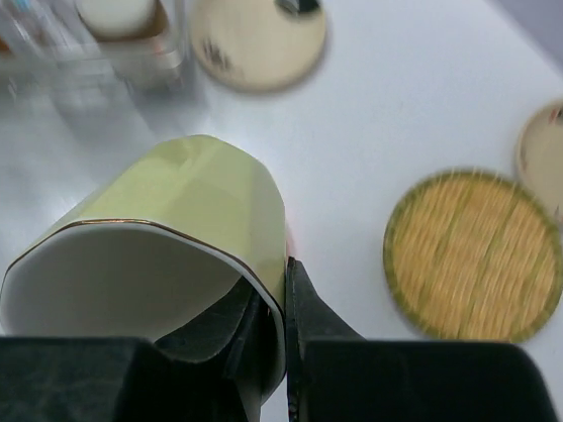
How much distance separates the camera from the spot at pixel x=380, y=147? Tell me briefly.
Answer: Somewhere near 424mm.
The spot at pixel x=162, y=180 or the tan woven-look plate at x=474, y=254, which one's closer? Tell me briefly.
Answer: The spot at pixel x=162, y=180, it seems.
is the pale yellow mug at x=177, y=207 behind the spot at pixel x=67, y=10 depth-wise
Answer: No
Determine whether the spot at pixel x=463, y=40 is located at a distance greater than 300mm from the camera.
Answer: Yes
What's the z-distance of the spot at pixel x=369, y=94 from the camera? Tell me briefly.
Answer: Roughly 438mm from the viewpoint.
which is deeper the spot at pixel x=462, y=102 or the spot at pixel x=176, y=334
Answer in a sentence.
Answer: That would be the spot at pixel x=462, y=102.
